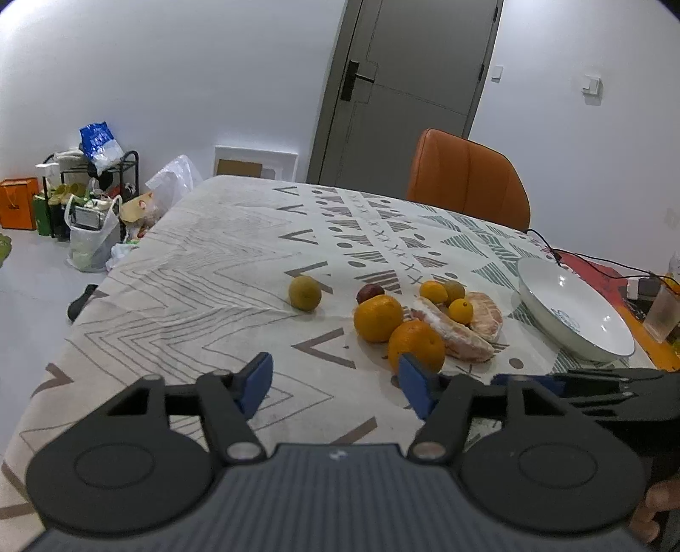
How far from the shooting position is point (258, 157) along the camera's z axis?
1.562 meters

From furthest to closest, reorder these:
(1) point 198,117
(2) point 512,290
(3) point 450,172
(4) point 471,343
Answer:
(1) point 198,117, (3) point 450,172, (2) point 512,290, (4) point 471,343

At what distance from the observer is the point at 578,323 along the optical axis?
13.25 inches

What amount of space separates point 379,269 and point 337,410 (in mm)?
173

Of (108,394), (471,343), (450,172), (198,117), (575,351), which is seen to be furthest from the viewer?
(198,117)

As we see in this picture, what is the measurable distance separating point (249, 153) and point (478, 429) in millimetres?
1670

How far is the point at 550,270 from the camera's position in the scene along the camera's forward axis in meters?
0.393

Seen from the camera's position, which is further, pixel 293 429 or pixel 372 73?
pixel 372 73

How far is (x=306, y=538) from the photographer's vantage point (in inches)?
1.46

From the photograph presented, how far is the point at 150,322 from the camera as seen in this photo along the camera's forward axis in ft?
0.650

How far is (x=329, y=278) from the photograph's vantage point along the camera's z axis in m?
0.291

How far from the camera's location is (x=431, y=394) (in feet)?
0.300

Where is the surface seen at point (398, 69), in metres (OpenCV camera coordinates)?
(0.330, -1.160, 1.407)

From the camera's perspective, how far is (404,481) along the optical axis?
0.164 feet

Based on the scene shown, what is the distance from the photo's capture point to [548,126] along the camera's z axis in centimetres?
104.2

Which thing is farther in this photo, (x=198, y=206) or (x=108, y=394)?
(x=198, y=206)

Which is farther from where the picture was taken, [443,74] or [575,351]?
[443,74]

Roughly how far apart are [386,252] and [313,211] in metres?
0.130

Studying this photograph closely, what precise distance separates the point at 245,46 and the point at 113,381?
1702 millimetres

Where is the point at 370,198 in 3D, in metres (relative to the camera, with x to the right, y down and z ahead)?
(0.059, -0.150, 0.543)

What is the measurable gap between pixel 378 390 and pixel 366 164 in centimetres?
167.8

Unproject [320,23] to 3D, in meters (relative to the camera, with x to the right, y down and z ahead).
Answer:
(-0.089, -1.333, 1.213)

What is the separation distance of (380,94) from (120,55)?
1.498m
